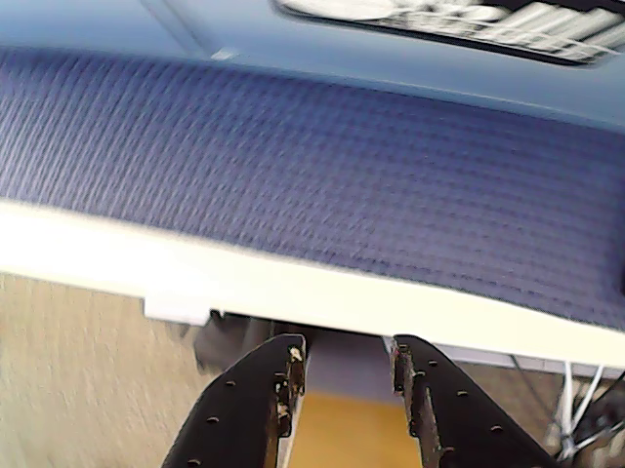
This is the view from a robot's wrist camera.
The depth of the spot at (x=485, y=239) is 11in.
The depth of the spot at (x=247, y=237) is 11in.
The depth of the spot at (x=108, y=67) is 11in.
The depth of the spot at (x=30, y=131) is 11in.
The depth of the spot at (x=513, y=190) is 11in.
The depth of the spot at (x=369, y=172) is 11in.
